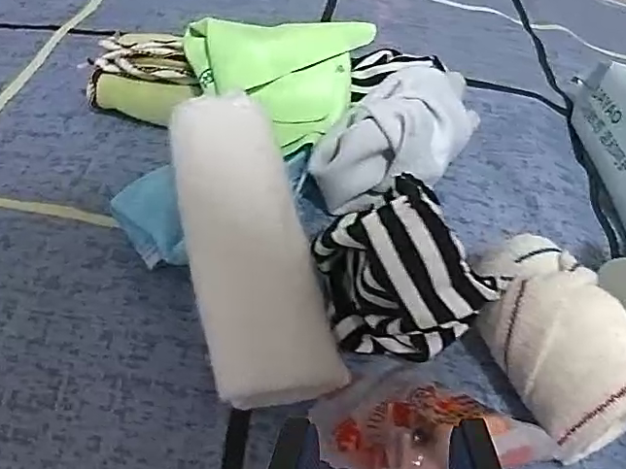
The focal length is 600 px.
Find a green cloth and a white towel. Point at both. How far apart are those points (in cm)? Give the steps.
Green cloth: at (293, 70), depth ≈ 25.0 cm
White towel: at (255, 280), depth ≈ 17.5 cm
Gap in the image plane ≈ 9.3 cm
Depth gap = 25.0 − 17.5 = 7.5 cm
Distance = √(gap in the image plane² + depth gap²) = √(9.3² + 7.5²) = 11.9 cm
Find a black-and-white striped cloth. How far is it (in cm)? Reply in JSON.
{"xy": [400, 288], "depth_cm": 16.7}
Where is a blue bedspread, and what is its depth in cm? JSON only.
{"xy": [17, 407], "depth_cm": 16.8}
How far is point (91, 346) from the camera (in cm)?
19.0
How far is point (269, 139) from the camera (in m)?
0.19
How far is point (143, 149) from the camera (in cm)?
26.0
